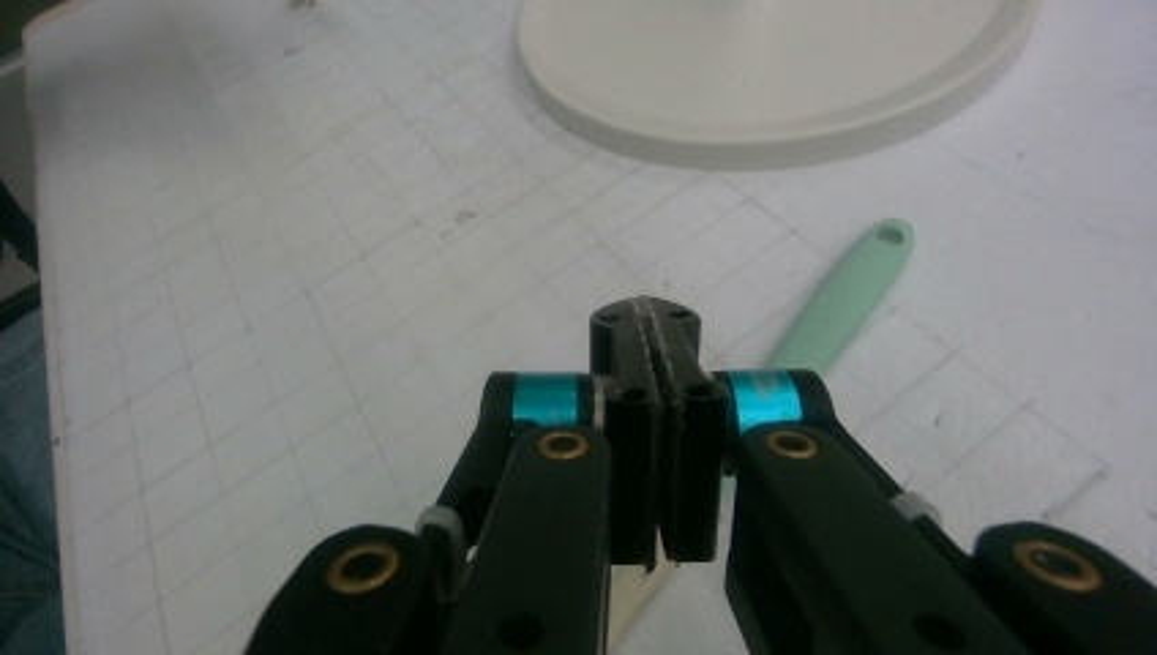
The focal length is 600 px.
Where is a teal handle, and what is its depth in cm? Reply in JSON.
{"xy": [850, 293], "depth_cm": 16.5}
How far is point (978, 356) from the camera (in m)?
0.153
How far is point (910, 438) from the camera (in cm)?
14.6
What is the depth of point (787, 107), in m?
0.202
